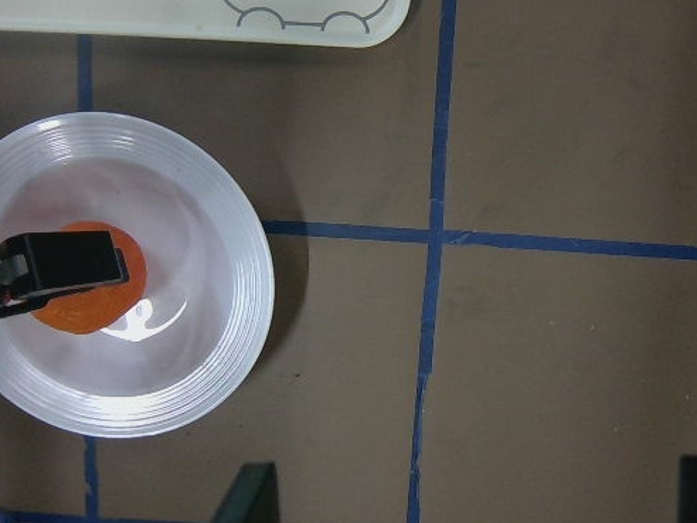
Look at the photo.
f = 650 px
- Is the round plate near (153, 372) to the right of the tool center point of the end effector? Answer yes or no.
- No.
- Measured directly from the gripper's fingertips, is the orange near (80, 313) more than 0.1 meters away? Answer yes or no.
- Yes.
